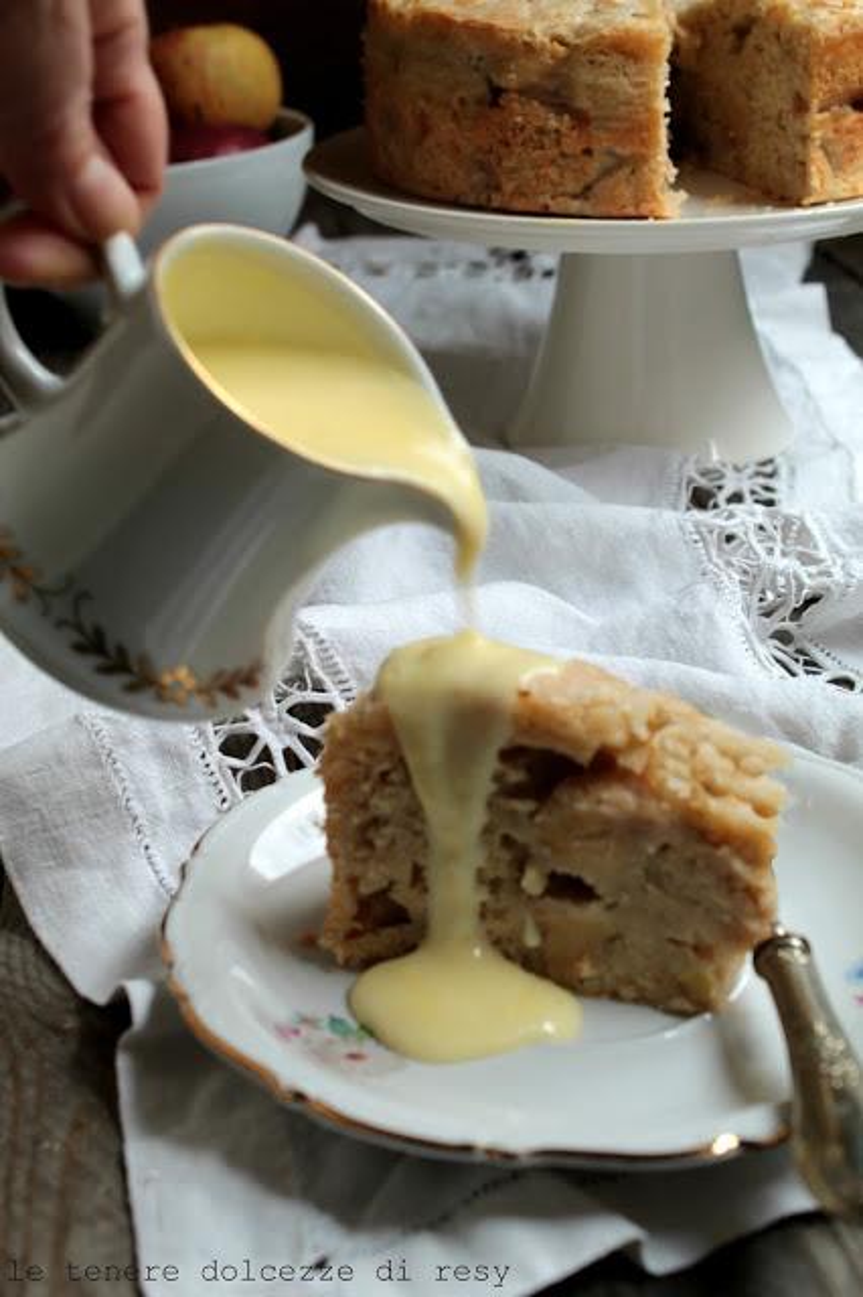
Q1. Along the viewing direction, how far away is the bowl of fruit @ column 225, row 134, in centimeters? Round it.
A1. 113 centimeters

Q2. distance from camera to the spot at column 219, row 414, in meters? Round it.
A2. 0.64 meters

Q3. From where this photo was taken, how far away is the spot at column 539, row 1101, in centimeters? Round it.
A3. 66 centimeters

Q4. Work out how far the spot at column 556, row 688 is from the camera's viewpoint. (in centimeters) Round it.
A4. 70 centimeters

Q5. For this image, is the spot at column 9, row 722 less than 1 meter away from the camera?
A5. Yep

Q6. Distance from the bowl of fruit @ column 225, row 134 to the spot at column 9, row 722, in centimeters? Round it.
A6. 38 centimeters

